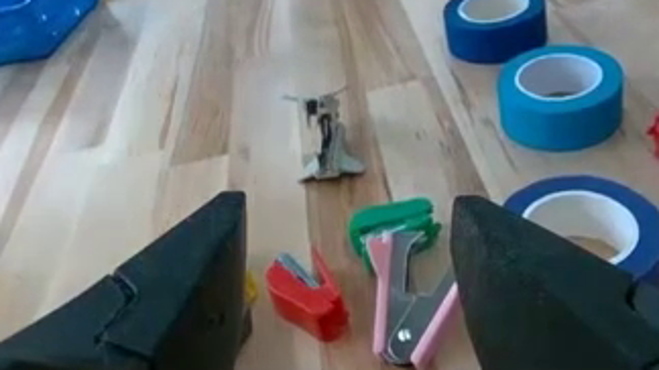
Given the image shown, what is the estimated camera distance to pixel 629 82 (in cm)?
36.3

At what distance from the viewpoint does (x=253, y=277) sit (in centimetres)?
31.5

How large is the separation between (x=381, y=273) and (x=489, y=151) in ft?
0.349

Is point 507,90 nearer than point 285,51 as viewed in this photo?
Yes

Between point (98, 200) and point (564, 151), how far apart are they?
262mm

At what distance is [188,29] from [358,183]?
0.278 m

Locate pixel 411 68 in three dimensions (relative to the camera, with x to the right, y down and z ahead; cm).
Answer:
(5.3, -7.6, 42.4)

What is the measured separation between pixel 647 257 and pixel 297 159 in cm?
19.2

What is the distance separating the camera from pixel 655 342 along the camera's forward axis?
0.064 m

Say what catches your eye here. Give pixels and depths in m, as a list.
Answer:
- removers [391, 234]: 0.290 m

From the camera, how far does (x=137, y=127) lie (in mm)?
445

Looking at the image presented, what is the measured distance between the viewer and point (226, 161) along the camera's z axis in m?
0.392

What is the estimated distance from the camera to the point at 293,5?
542 millimetres

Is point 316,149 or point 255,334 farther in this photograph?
point 316,149

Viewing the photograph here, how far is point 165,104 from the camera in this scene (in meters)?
0.462

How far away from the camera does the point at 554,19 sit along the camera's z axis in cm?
43.1

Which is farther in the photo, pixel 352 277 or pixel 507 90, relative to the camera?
pixel 507 90

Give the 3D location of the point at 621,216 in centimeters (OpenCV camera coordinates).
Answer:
(11.3, 1.2, 26.4)
